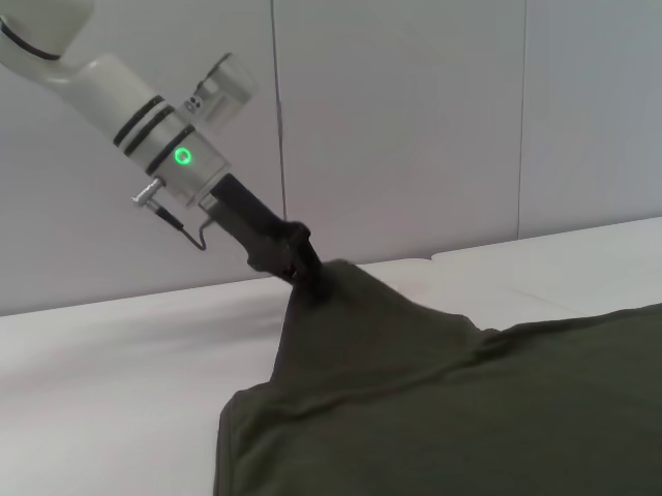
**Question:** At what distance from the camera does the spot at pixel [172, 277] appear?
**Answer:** The camera is 32.0 inches from the spot at pixel [172, 277].

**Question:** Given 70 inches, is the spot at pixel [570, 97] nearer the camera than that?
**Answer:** Yes

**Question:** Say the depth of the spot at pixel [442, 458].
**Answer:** I'd estimate 15.4 inches.

